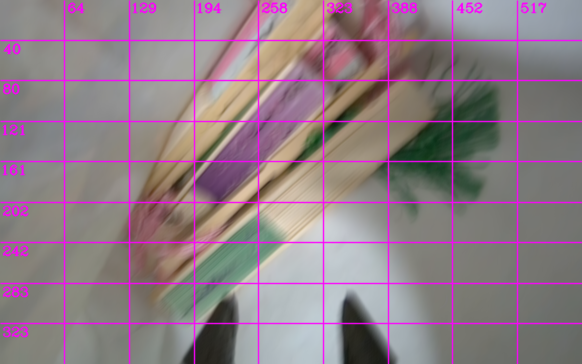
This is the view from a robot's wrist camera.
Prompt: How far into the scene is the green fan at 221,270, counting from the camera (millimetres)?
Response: 214 millimetres

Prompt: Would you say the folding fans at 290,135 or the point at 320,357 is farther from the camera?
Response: The point at 320,357

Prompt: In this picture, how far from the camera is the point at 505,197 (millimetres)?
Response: 140 millimetres

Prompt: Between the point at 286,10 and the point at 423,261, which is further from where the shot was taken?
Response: The point at 423,261

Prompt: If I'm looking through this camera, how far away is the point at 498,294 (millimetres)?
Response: 142 millimetres

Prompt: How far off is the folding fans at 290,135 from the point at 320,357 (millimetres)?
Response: 137 millimetres

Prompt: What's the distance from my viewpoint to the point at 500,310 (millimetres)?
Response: 141 millimetres

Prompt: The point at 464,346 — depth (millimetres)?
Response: 148 millimetres

